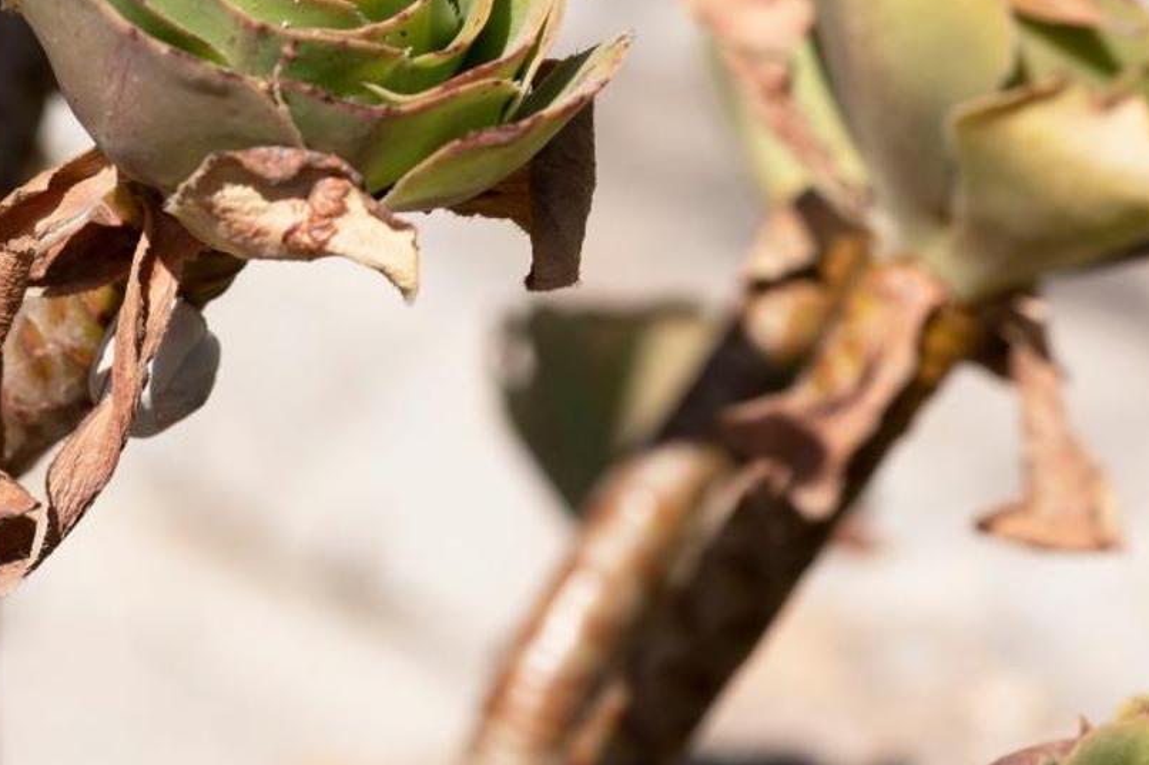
### What is the distance between the camera and the papery dried leaf at pixel [89, 440]? In millimeters, please. Roughly is fine. Tell me briefly.
Around 450mm.

### What is the distance between the camera and the dry curled leaf at pixel [841, 392]? In millimeters, please. Roughly is fine. Tell me briefly.
Around 577mm.

### What is the distance between the camera and the dried brown leaf at pixel [294, 212]? In millimeters, please. Roughly is fine. Tell me briefly.
Around 428mm.

